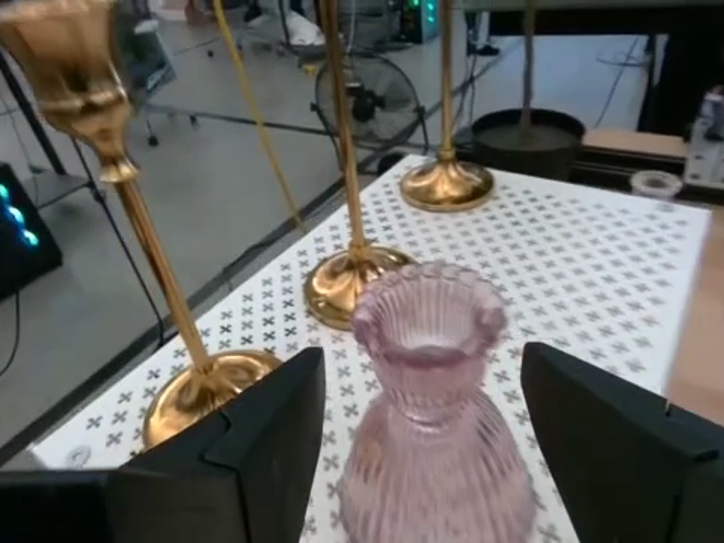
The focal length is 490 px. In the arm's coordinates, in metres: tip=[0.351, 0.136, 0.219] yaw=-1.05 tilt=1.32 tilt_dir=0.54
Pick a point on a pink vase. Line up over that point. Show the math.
Pink vase: pixel (436, 480)
Going straight down, the gripper lands at: (421, 379)
Offset right in the image ≈ 0.003 m
Offset up in the image ≈ 0.004 m
Image right, in the arm's axes = (cos(yaw), sin(yaw)) = (cos(-1.05), sin(-1.05)) = (0.498, -0.867)
Image up, in the arm's axes = (-sin(yaw), cos(yaw)) = (0.867, 0.498)
Move = offset right × image right + offset up × image up = 0.003 × (0.498, -0.867) + 0.004 × (0.867, 0.498) = (0.005, -0.001) m
New position = tip + move = (0.351, 0.136) + (0.005, -0.001) = (0.356, 0.135) m
Distance to move = √(0.005² + (-0.001)²) = 0.005 m
Lined up to begin with (within 0.02 m)? 0.005 < 0.02, so yes
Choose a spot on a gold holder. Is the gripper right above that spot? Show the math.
Gold holder: pixel (55, 32)
Going straight down, the gripper lands at: (421, 379)
Offset right in the image ≈ -0.077 m
Offset up in the image ≈ 0.042 m
Image right, in the arm's axes = (cos(yaw), sin(yaw)) = (cos(-1.05), sin(-1.05)) = (0.498, -0.867)
Image up, in the arm's axes = (-sin(yaw), cos(yaw)) = (0.867, 0.498)
Move = offset right × image right + offset up × image up = -0.077 × (0.498, -0.867) + 0.042 × (0.867, 0.498) = (-0.002, 0.088) m
New position = tip + move = (0.351, 0.136) + (-0.002, 0.088) = (0.349, 0.224) m
Distance to move = √((-0.002)² + 0.088²) = 0.088 m
Lined up (within 0.02 m)? 0.088 ≥ 0.02, so no
